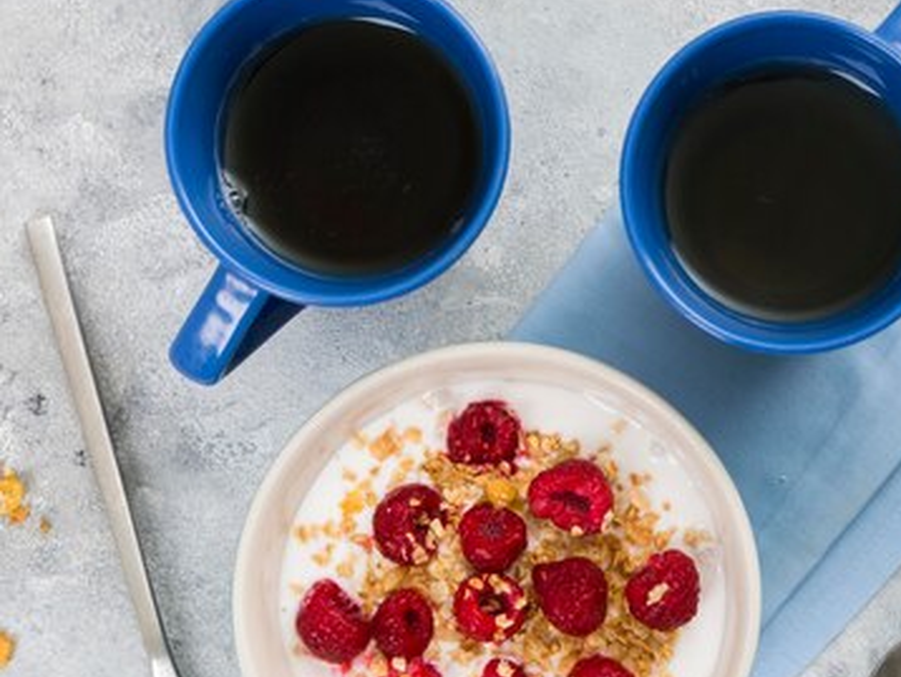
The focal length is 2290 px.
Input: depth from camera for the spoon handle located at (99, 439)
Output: 25.9 inches.
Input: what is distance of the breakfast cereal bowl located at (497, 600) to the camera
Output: It's about 23.8 inches away.
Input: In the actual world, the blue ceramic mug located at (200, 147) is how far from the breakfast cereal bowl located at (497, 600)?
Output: That's roughly 5.6 inches.
